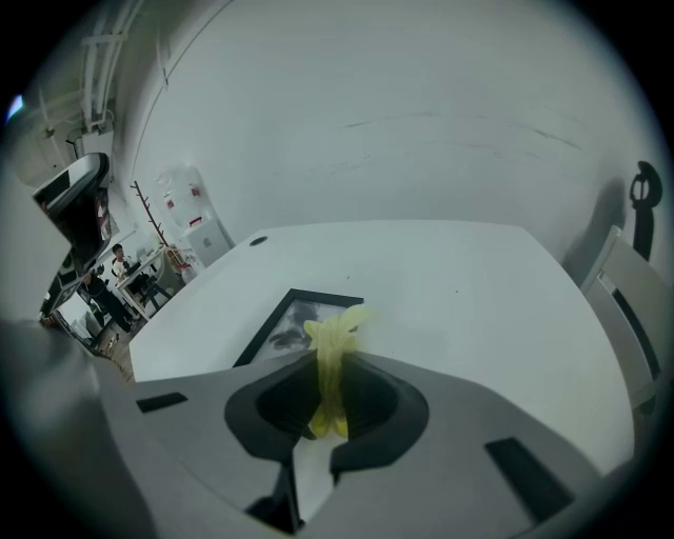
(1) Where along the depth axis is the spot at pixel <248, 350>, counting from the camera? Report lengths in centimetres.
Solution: About 16.7 centimetres
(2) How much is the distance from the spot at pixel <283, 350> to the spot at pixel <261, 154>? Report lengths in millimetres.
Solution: About 873 millimetres
